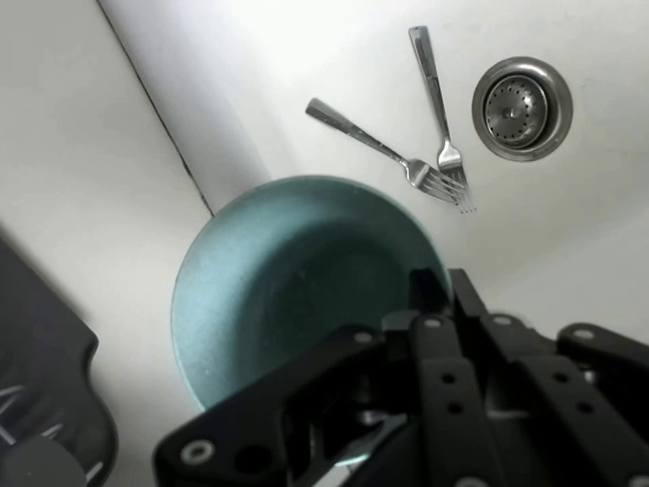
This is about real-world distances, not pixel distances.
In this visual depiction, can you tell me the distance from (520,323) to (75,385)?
0.291 m

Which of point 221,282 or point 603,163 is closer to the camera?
point 221,282

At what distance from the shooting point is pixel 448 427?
82mm

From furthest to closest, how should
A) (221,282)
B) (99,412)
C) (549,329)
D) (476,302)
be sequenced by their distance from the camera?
1. (549,329)
2. (99,412)
3. (221,282)
4. (476,302)

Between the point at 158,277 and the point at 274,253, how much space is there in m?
0.174

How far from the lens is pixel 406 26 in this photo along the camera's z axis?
526 mm

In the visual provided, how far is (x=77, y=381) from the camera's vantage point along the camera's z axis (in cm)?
32.0

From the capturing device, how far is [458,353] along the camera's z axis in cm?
11.0

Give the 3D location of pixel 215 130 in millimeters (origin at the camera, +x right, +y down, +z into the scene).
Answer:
(-71, -75, 333)

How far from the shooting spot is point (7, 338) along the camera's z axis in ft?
1.047

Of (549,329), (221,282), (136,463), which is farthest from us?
(549,329)

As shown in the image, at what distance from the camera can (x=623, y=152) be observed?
535mm

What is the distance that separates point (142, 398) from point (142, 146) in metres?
0.171

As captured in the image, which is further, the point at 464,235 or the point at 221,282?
the point at 464,235

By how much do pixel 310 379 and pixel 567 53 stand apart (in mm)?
565

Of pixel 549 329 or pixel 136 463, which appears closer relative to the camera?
pixel 136 463

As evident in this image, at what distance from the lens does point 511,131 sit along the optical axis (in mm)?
552

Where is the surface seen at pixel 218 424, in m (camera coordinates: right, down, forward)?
(-0.019, 0.033, 0.092)

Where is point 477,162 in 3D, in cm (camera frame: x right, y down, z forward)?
(16.7, -8.8, 53.2)

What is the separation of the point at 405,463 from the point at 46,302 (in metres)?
0.306

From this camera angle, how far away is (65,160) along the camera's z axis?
1.125 ft

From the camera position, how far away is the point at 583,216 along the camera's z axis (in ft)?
1.728

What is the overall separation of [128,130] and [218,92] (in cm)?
6.7
